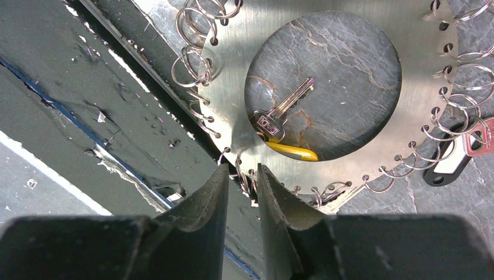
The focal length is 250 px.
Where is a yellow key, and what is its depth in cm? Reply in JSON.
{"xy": [300, 154], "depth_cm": 16.5}
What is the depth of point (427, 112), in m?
0.143
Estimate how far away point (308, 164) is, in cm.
16.4
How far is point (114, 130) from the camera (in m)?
0.175
